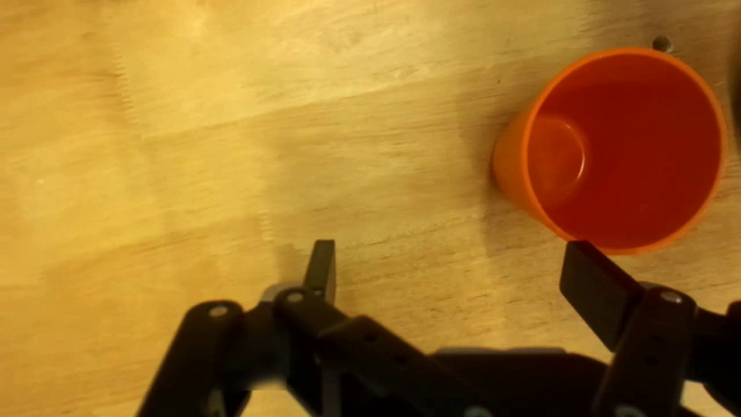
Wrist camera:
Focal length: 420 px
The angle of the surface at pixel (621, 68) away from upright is 5°.
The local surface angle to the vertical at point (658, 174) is 6°.
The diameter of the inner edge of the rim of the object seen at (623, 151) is 7.0 centimeters.
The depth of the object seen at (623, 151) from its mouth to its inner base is 8.3 centimeters.
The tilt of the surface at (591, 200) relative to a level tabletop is 85°.
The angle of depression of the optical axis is 86°.
